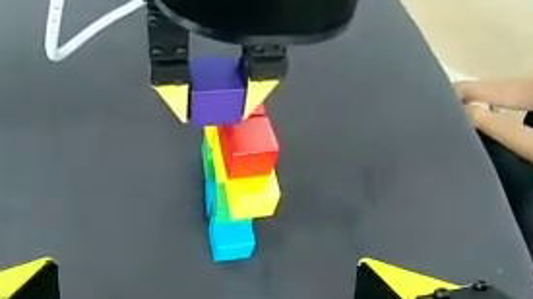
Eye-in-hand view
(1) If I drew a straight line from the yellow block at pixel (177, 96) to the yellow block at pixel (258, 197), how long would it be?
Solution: around 9.1 cm
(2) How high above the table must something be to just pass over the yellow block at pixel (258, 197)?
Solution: around 8.6 cm
